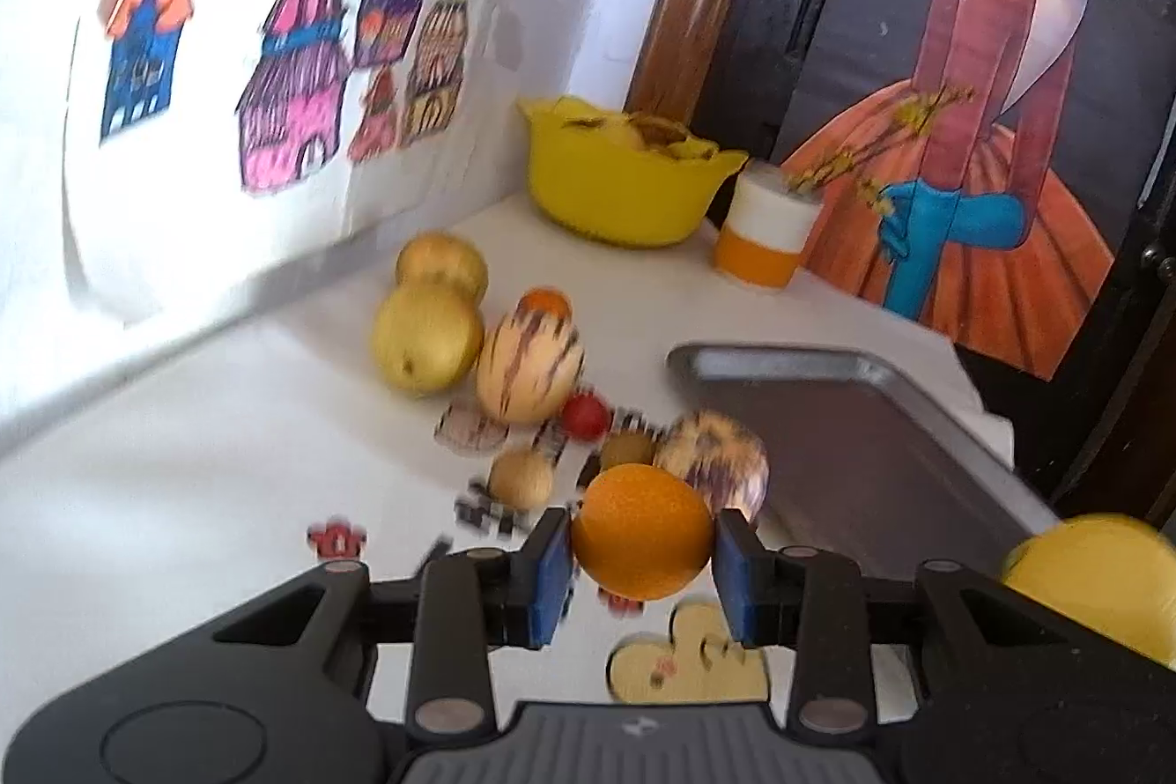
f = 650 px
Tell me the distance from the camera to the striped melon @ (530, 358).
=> The z-distance from the camera to the striped melon @ (530, 358) is 28.6cm.
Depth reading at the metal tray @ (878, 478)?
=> From where the picture was taken, the metal tray @ (878, 478) is about 36.2cm away.
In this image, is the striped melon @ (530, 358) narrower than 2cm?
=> nope
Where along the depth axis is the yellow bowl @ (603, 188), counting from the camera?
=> In this image, the depth of the yellow bowl @ (603, 188) is roughly 52.6cm.
